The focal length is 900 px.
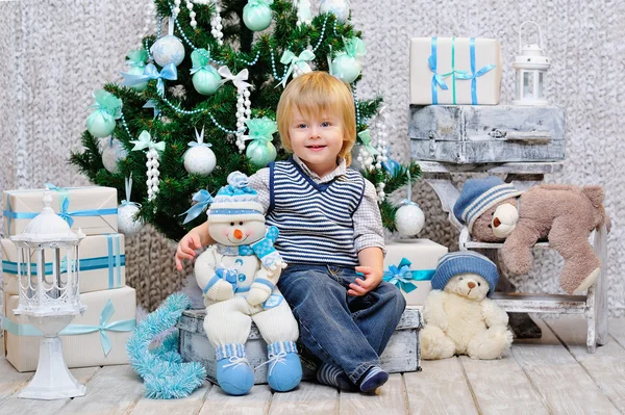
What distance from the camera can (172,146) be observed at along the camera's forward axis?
2.43m

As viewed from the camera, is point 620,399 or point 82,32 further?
point 82,32

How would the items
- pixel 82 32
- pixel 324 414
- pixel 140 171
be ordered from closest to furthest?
pixel 324 414 < pixel 140 171 < pixel 82 32

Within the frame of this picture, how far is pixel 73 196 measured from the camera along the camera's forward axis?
7.74ft

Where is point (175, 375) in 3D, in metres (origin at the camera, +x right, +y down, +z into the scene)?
(-0.32, 0.40, 2.12)

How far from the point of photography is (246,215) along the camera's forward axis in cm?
219

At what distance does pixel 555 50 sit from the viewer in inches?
121

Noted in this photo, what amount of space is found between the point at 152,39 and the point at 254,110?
408 millimetres

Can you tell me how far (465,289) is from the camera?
8.23 feet

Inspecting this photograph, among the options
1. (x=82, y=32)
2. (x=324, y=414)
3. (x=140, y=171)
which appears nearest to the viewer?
(x=324, y=414)

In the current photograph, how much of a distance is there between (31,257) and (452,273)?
1.13 m

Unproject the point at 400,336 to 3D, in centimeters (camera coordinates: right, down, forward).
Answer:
(23, 33, 233)

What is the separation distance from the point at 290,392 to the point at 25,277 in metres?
0.73

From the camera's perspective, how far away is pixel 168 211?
2539 mm

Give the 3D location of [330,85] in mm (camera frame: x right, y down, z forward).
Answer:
(46, -310, 2301)

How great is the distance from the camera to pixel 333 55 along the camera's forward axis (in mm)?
2588

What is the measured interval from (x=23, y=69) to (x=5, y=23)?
162 millimetres

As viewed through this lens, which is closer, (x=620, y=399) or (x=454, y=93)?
(x=620, y=399)

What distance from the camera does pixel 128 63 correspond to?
265 centimetres

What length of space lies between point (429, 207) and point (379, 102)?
0.56 meters

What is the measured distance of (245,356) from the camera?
6.99ft

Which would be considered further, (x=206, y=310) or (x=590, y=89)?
(x=590, y=89)

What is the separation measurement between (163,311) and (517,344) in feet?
3.45
